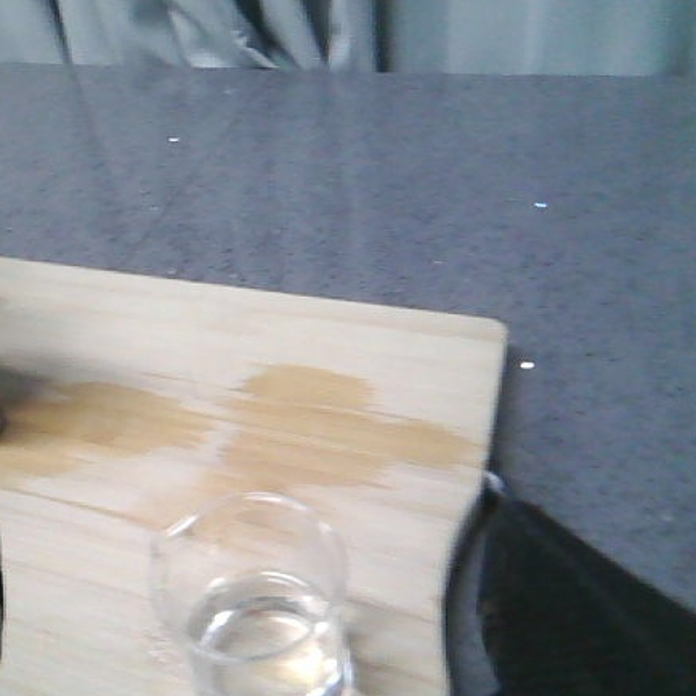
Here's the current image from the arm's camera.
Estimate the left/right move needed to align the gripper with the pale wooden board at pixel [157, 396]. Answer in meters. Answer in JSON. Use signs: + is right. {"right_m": -0.036}
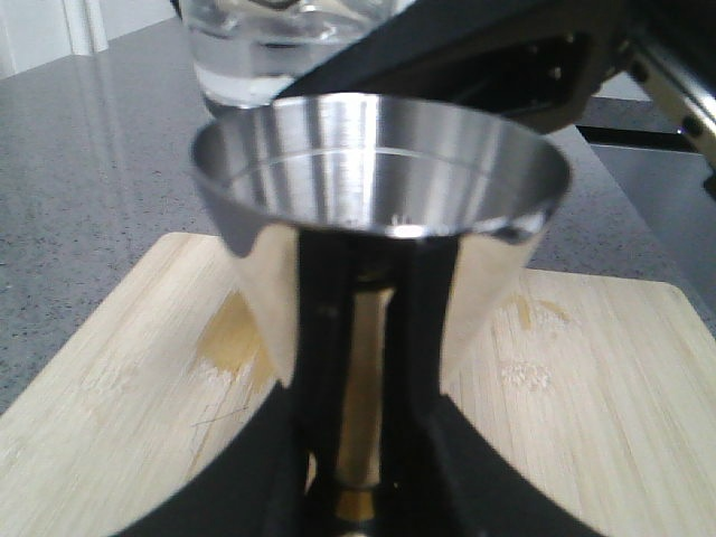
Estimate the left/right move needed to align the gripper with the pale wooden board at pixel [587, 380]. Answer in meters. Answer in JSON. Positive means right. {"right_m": 0.093}
